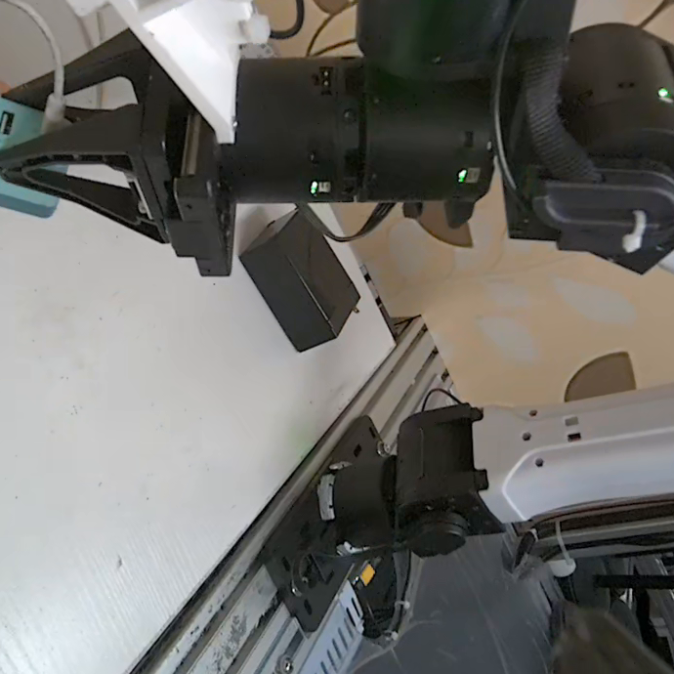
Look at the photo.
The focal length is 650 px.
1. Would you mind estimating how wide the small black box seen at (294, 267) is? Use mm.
About 75 mm
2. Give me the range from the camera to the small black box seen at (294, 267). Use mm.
About 553 mm
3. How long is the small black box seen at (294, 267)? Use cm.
About 10.5 cm
